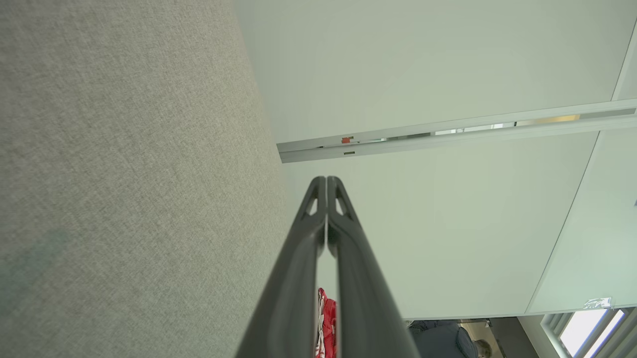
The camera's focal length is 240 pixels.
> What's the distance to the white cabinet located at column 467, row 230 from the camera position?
around 898 millimetres
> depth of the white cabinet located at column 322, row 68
around 661 millimetres
